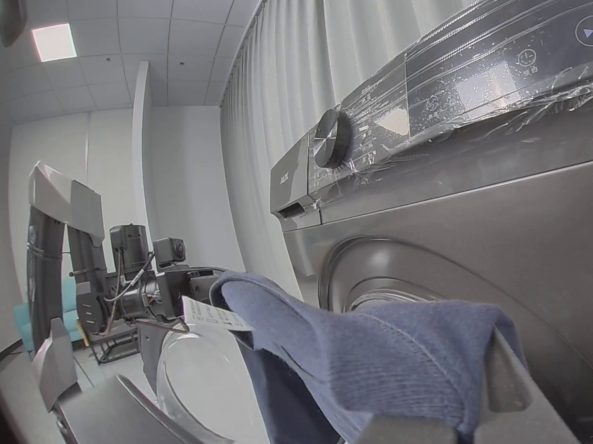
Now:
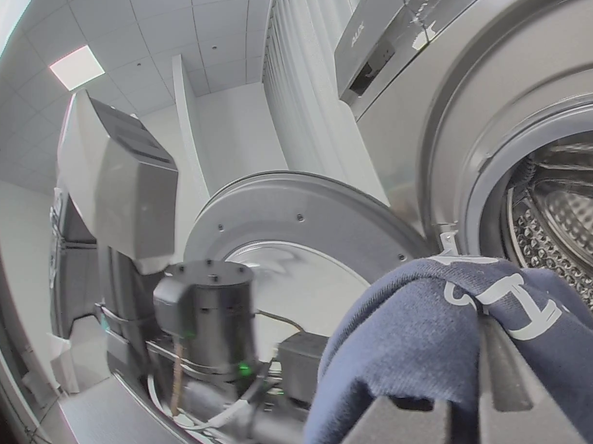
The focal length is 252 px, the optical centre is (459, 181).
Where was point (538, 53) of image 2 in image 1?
[377, 261]
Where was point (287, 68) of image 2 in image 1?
[245, 105]
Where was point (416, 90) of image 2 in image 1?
[317, 244]
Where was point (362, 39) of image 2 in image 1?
[286, 187]
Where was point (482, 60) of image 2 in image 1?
[351, 248]
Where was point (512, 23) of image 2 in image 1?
[363, 240]
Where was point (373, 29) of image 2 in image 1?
[292, 188]
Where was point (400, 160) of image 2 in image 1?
[309, 277]
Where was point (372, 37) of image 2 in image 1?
[291, 193]
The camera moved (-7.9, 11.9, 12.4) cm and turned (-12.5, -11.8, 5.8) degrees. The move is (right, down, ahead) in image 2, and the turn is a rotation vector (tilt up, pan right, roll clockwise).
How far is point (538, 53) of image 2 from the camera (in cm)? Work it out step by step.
In image 1: (377, 261)
Lens distortion: too large to triangulate
Estimated depth ≈ 15.3 cm
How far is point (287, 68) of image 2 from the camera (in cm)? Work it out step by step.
In image 1: (245, 105)
Lens distortion: too large to triangulate
Estimated depth ≈ 210.2 cm
